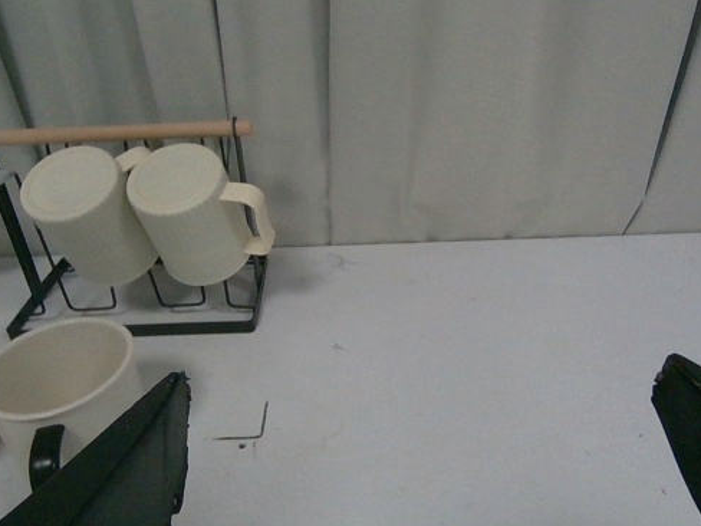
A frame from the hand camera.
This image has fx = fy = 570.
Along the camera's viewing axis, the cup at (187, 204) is 0.420 meters out.
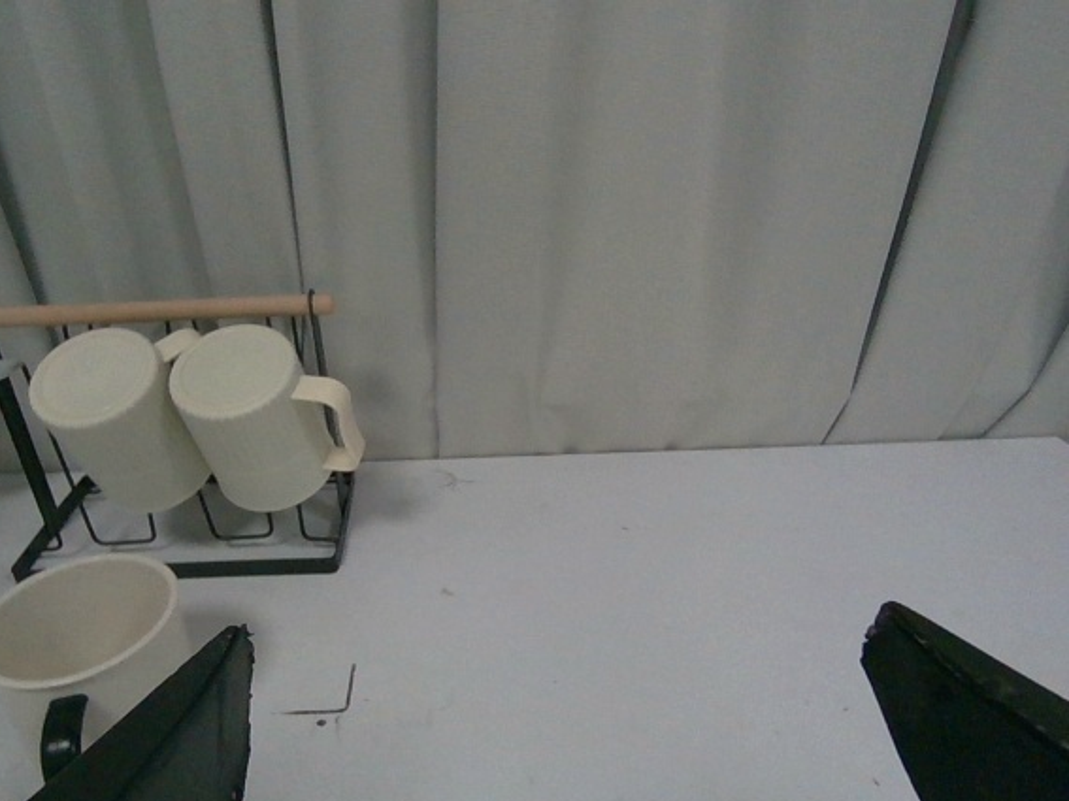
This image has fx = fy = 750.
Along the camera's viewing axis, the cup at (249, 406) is 0.419 meters out.
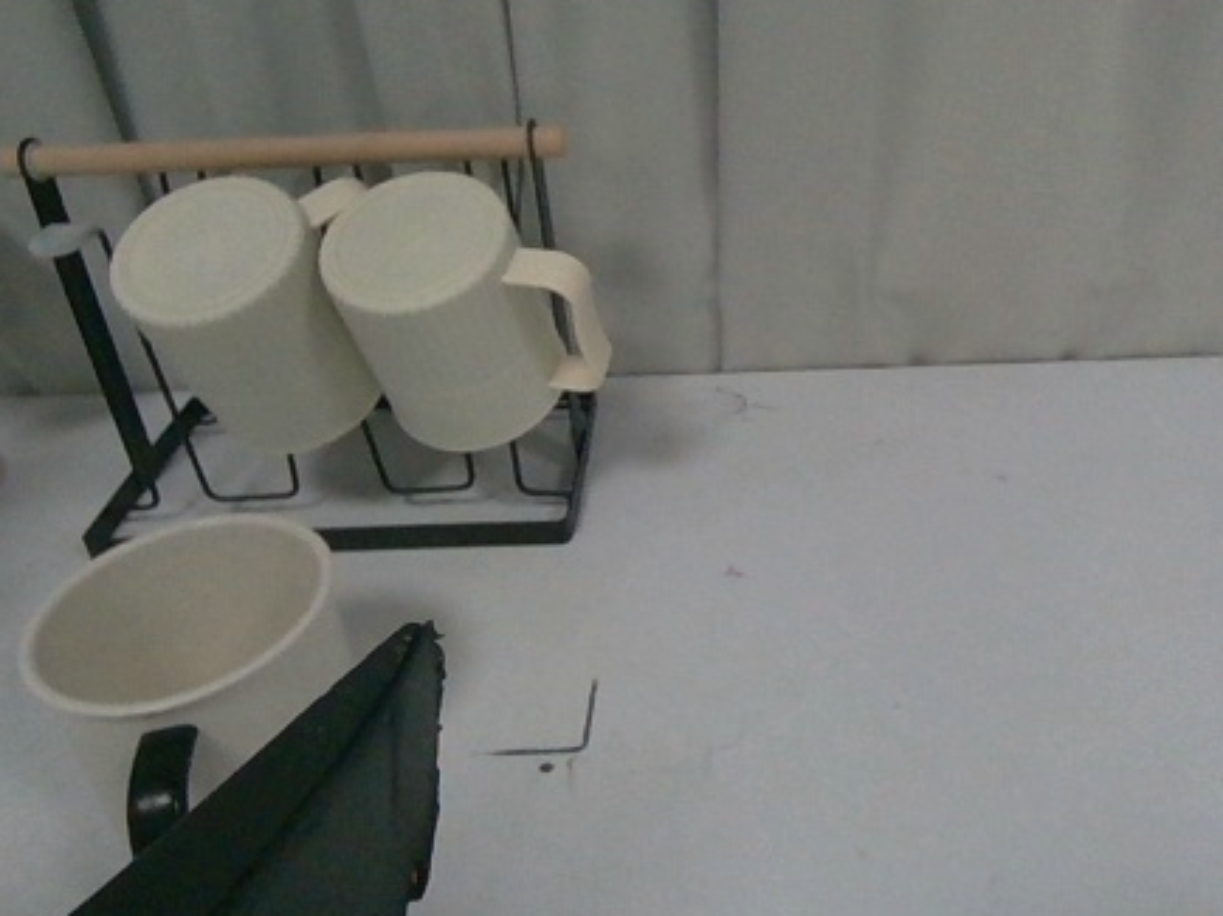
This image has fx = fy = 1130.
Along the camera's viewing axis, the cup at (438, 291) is 0.419 meters out.
